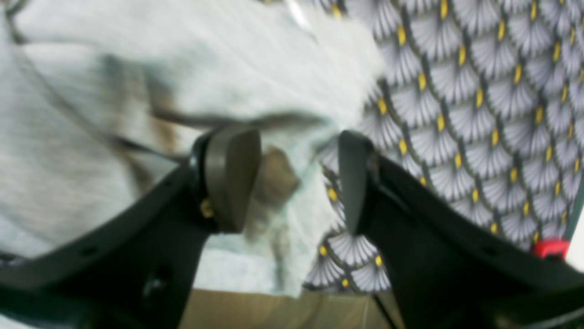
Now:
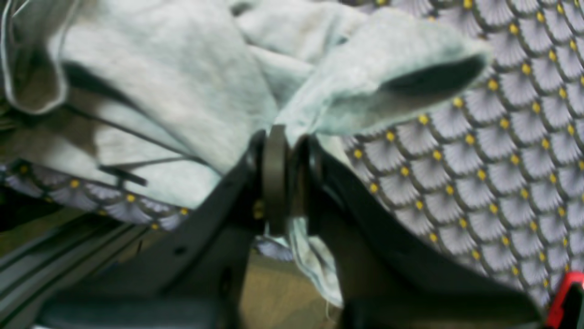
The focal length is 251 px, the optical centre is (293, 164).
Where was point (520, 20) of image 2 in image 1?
out of view
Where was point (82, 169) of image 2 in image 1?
out of view
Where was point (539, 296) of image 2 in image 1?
hidden
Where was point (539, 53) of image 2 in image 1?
out of view
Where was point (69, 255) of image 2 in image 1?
out of view
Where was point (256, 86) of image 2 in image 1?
[49, 74]
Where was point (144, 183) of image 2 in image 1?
out of view
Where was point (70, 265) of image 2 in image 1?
out of view
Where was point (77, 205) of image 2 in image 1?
out of view
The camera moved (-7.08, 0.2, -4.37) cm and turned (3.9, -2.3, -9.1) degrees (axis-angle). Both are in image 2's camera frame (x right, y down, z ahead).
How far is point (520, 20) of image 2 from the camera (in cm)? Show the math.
Same point in image 1: out of view, so can't triangulate
Estimated depth ~ 16.6 cm
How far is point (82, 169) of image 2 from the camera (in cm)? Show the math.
Same point in image 1: out of view, so can't triangulate
Estimated depth ~ 17.0 cm
